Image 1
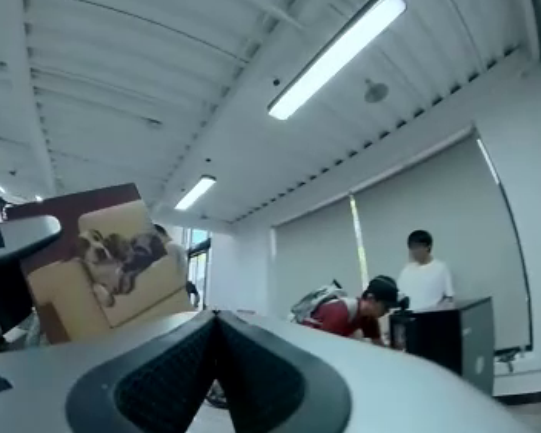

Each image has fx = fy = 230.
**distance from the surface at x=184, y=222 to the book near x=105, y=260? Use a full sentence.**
The estimated distance from the book near x=105, y=260 to the surface at x=184, y=222 is 4.41 m.

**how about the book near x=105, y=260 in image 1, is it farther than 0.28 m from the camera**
no

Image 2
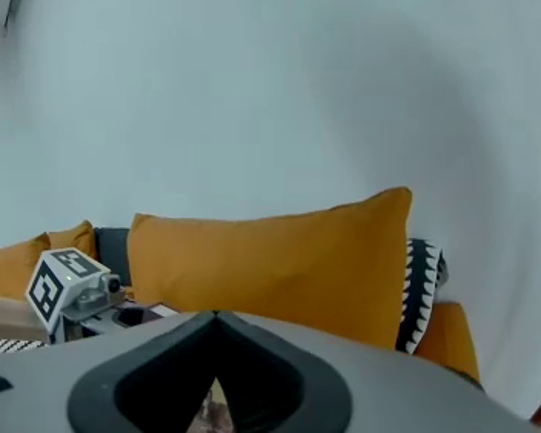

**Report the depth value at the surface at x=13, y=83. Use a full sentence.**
The distance between the camera and the surface at x=13, y=83 comes out to 1.03 m.

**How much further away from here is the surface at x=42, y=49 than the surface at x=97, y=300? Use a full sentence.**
The depth of the surface at x=42, y=49 minus the depth of the surface at x=97, y=300 comes out to 0.53 m.

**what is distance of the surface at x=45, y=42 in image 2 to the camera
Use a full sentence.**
The distance between the camera and the surface at x=45, y=42 in image 2 comes out to 0.71 m.

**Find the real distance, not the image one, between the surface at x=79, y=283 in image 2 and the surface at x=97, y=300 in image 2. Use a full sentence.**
A straight line from the surface at x=79, y=283 in image 2 to the surface at x=97, y=300 in image 2 would be 0.03 m long.

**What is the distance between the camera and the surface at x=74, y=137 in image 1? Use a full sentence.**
From the lens, the surface at x=74, y=137 in image 1 is about 2.05 m away.

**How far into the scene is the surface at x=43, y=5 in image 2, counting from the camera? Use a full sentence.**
The camera sees the surface at x=43, y=5 in image 2 at a depth of 0.62 m.

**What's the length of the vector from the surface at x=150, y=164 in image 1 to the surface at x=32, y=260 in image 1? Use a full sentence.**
The Euclidean distance from the surface at x=150, y=164 in image 1 to the surface at x=32, y=260 in image 1 measures 3.13 m.

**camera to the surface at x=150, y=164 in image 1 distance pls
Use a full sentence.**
Relative to the camera, the surface at x=150, y=164 in image 1 sits at a depth of 2.83 m.

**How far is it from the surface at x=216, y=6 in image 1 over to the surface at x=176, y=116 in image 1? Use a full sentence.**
Going straight from the surface at x=216, y=6 in image 1 to the surface at x=176, y=116 in image 1 covers 1.17 m.

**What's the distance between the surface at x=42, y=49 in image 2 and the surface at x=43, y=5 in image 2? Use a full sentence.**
The distance of the surface at x=42, y=49 in image 2 from the surface at x=43, y=5 in image 2 is about 0.30 m.

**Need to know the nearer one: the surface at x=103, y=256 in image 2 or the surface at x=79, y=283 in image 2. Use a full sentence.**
Of the surface at x=79, y=283 in image 2 and the surface at x=103, y=256 in image 2, the one nearer the lens is the surface at x=79, y=283 in image 2.

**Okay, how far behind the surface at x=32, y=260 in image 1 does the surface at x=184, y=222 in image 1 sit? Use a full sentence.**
The additional distance from the camera to the surface at x=184, y=222 in image 1, beyond the surface at x=32, y=260 in image 1, is 4.21 m.

